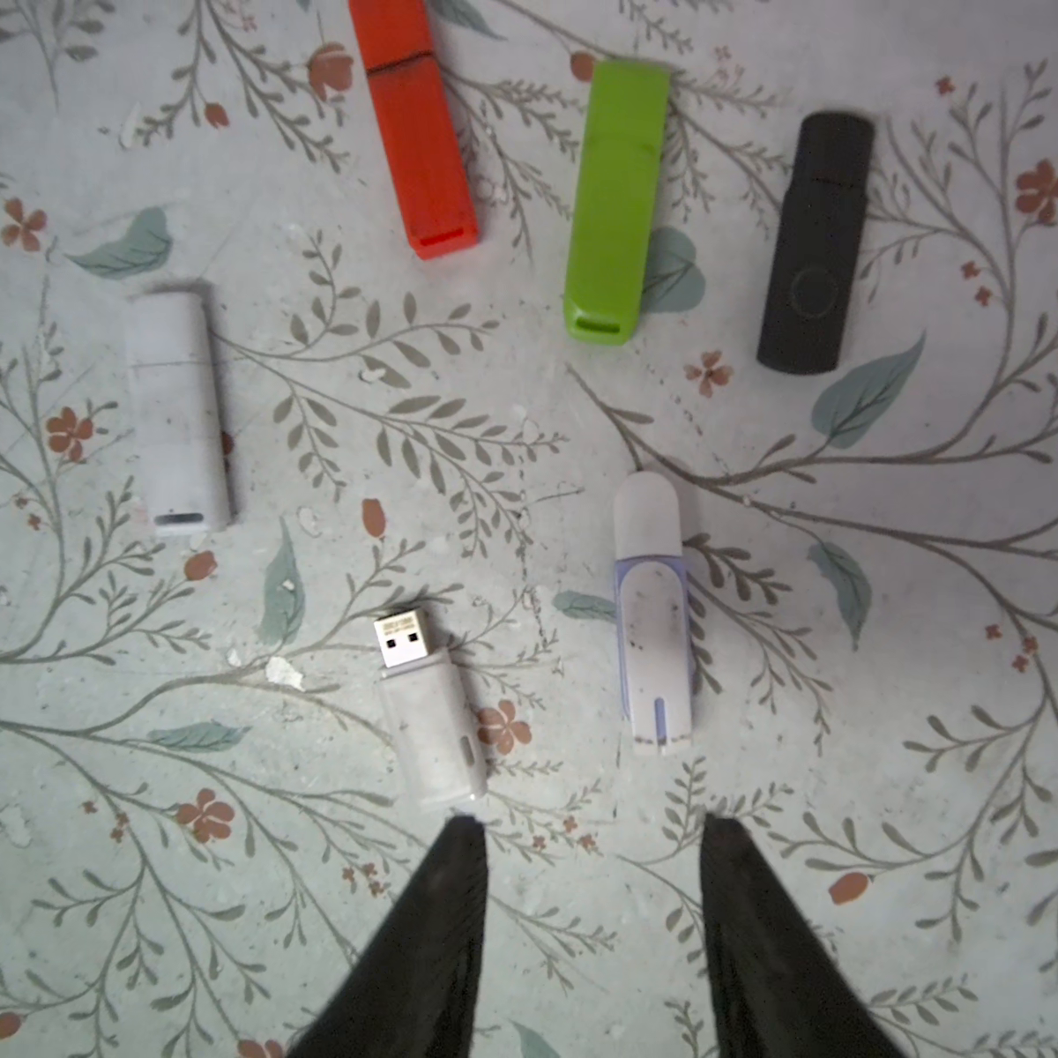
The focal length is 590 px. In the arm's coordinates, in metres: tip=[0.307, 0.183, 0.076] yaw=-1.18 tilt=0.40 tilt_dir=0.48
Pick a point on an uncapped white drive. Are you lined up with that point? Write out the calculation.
Uncapped white drive: pixel (425, 707)
Spot straight below the gripper: (605, 701)
Gap right in the picture ≈ -0.047 m
Gap up in the picture ≈ 0.001 m
Picture right, in the arm's axes = (cos(yaw), sin(yaw)) = (cos(-1.18), sin(-1.18)) = (0.381, -0.925)
Picture up, in the arm's axes = (-sin(yaw), cos(yaw)) = (0.925, 0.381)
Move = gap right × picture right + gap up × picture up = -0.047 × (0.381, -0.925) + 0.001 × (0.925, 0.381) = (-0.017, 0.044) m
Target = tip + move = (0.307, 0.183) + (-0.017, 0.044) = (0.290, 0.227) m
Distance to move = √((-0.017)² + 0.044²) = 0.047 m
Lined up (within 0.02 m)? 0.047 ≥ 0.02, so no
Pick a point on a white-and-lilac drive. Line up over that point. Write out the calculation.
White-and-lilac drive: pixel (654, 614)
Spot straight below the gripper: (605, 701)
Gap right in the picture ≈ 0.011 m
Gap up in the picture ≈ 0.025 m
Picture right, in the arm's axes = (cos(yaw), sin(yaw)) = (cos(-1.18), sin(-1.18)) = (0.381, -0.925)
Picture up, in the arm's axes = (-sin(yaw), cos(yaw)) = (0.925, 0.381)
Move = gap right × picture right + gap up × picture up = 0.011 × (0.381, -0.925) + 0.025 × (0.925, 0.381) = (0.027, -0.001) m
Target = tip + move = (0.307, 0.183) + (0.027, -0.001) = (0.334, 0.182) m
Distance to move = √(0.027² + (-0.001)²) = 0.027 m
Lined up already (within 0.02 m)? 0.027 ≥ 0.02, so no
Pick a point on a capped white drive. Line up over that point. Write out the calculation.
Capped white drive: pixel (178, 412)
Spot straight below the gripper: (605, 701)
Gap right in the picture ≈ -0.111 m
Gap up in the picture ≈ 0.072 m
Picture right, in the arm's axes = (cos(yaw), sin(yaw)) = (cos(-1.18), sin(-1.18)) = (0.381, -0.925)
Picture up, in the arm's axes = (-sin(yaw), cos(yaw)) = (0.925, 0.381)
Move = gap right × picture right + gap up × picture up = -0.111 × (0.381, -0.925) + 0.072 × (0.925, 0.381) = (0.024, 0.130) m
Target = tip + move = (0.307, 0.183) + (0.024, 0.130) = (0.331, 0.313) m
Distance to move = √(0.024² + 0.130²) = 0.132 m
Lined up already (within 0.02 m)? 0.132 ≥ 0.02, so no
